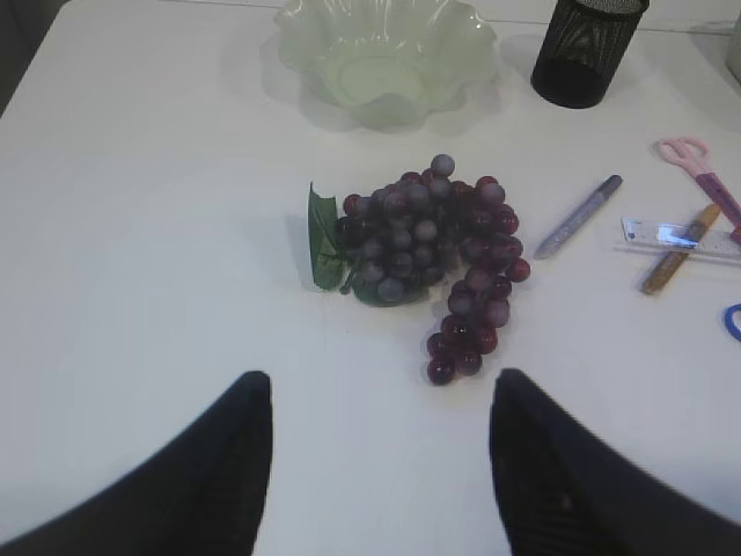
tool tip to the grape at <444, 165> along axis: 330 mm
Euclidean distance to the silver glue pen from fingertips: 388 mm
lateral correction for the grape at <444, 165>: Right
